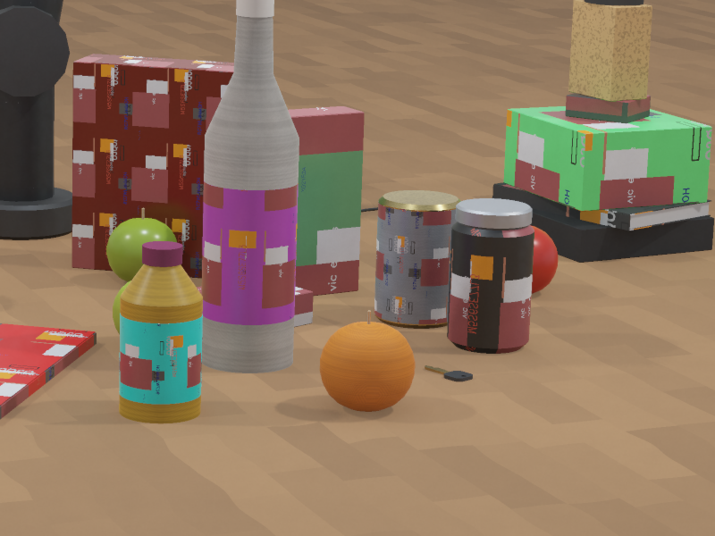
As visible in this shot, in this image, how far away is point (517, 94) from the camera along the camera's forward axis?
133.69 inches

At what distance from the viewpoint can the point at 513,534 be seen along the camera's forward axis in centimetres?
153.5

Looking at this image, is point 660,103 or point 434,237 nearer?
point 434,237

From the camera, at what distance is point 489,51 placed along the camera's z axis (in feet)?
12.593

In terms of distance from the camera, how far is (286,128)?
186.8 cm

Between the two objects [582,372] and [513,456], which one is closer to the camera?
[513,456]

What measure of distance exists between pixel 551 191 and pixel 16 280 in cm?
55.4

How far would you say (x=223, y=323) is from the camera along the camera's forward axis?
1.888 metres

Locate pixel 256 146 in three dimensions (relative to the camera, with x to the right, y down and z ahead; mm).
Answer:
(-80, -96, 1851)

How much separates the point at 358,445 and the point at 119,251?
0.508 m

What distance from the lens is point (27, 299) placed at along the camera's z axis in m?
2.106

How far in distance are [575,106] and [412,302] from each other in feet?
1.436

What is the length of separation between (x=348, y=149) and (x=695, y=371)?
1.307ft

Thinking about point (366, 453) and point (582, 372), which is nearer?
point (366, 453)

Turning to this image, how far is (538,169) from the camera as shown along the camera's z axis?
2391 millimetres

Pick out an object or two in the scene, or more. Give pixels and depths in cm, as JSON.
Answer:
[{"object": "key", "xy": [452, 374], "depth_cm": 189.8}, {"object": "bottle", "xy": [161, 339], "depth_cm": 173.5}]

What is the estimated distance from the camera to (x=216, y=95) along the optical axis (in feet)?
7.111

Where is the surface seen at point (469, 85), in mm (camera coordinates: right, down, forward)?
(165, -269, 3465)
